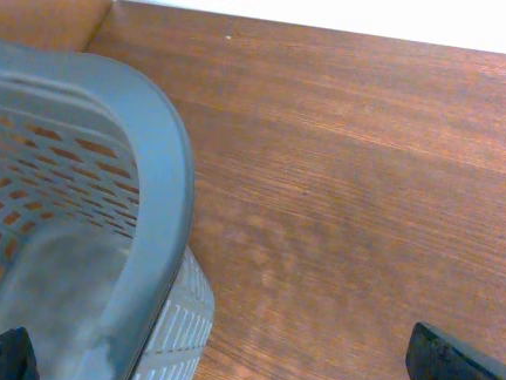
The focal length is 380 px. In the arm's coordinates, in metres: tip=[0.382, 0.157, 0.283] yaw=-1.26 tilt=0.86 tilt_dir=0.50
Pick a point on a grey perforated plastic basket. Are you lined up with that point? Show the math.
Grey perforated plastic basket: pixel (9, 136)
Where the gripper would land, going straight down: (287, 362)
Gap right in the picture ≈ -0.159 m
Gap up in the picture ≈ 0.131 m
Picture right, in the arm's axes = (cos(yaw), sin(yaw)) = (cos(-1.26), sin(-1.26)) = (0.306, -0.952)
Picture up, in the arm's axes = (-sin(yaw), cos(yaw)) = (0.952, 0.306)
Move = gap right × picture right + gap up × picture up = -0.159 × (0.306, -0.952) + 0.131 × (0.952, 0.306) = (0.076, 0.191) m
Goal = tip + move = (0.382, 0.157) + (0.076, 0.191) = (0.458, 0.348) m
Distance to move = √(0.076² + 0.191²) = 0.206 m
Lined up (within 0.02 m)? 0.206 ≥ 0.02, so no
